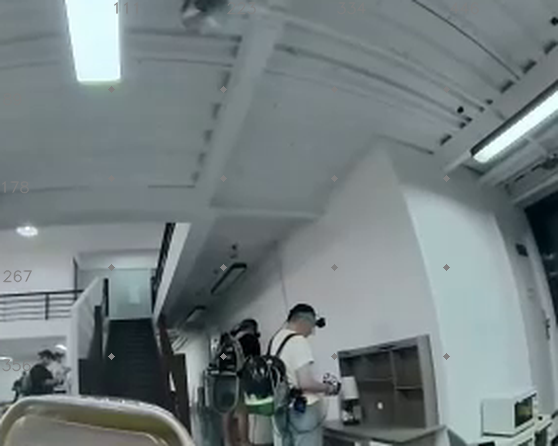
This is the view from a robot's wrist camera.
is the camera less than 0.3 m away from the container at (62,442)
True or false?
true
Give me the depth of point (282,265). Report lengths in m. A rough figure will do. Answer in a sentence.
The camera is 4.2 m from point (282,265).
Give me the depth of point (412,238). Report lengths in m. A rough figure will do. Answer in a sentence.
I'd say 2.4 m.
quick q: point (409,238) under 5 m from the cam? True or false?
true
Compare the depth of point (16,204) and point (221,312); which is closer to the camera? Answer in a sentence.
The nearer one is point (16,204).
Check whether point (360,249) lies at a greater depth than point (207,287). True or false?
false
